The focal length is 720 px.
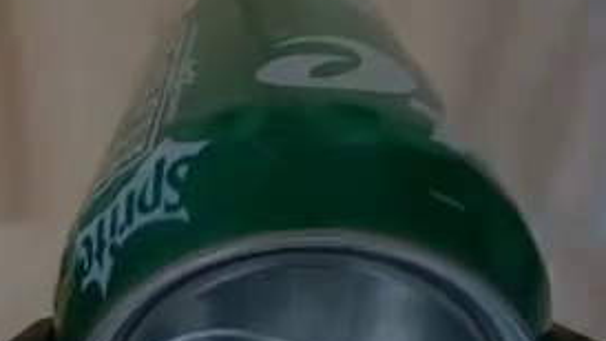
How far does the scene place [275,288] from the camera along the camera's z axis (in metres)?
0.081

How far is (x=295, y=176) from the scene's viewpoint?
0.081 meters

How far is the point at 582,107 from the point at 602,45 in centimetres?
2.3

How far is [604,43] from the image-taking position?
27.9 centimetres

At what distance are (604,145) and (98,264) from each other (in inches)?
9.84

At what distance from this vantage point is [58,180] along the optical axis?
28.3cm

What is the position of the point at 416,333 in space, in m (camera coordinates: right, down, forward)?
(0.013, 0.019, 0.085)

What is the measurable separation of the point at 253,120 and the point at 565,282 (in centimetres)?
25.5

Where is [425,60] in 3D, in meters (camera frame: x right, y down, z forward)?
(0.044, -0.040, 0.276)

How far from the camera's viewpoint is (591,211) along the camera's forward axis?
0.300 metres

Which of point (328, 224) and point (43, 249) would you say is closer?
point (328, 224)

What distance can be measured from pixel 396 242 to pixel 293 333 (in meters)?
0.017

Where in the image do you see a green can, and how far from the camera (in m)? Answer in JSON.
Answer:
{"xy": [308, 244], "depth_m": 0.077}

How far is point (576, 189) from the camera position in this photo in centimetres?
29.7

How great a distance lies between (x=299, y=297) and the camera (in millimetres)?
81

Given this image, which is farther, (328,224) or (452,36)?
(452,36)

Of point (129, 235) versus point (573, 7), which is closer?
point (129, 235)

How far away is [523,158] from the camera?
0.291 m
